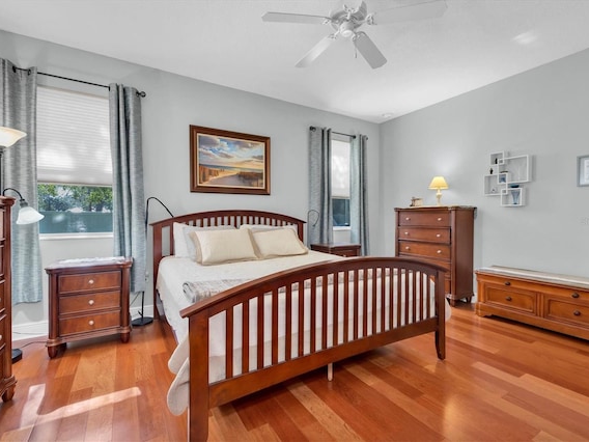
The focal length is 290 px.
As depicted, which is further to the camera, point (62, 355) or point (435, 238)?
point (435, 238)

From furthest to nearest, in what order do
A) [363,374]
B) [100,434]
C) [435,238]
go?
[435,238]
[363,374]
[100,434]

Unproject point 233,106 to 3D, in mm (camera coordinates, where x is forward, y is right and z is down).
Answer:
(3723, -779, -1461)

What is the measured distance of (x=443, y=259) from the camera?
3.75 m

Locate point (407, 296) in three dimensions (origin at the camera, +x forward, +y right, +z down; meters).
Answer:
(2.16, 0.82, 0.55)

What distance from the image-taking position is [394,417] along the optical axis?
1.61 m

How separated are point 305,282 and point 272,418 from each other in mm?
754

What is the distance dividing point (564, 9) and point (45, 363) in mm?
4821

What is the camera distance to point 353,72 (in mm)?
3308

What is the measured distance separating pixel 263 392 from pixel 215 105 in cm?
316

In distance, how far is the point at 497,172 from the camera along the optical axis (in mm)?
3627

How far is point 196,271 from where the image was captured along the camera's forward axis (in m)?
2.43

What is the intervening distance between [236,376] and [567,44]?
13.2ft

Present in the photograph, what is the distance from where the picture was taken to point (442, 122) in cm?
427

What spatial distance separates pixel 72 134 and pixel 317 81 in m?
2.68

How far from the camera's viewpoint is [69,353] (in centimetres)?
232

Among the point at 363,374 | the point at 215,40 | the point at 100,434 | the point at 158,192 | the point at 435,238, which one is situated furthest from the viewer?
the point at 435,238

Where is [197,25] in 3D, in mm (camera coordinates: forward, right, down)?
(2473, -828, -1661)

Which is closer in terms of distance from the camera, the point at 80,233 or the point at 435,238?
the point at 80,233

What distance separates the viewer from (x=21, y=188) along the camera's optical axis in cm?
250

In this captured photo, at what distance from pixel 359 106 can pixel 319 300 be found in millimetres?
3440

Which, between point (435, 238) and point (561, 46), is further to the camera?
point (435, 238)

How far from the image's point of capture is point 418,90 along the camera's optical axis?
12.7 feet
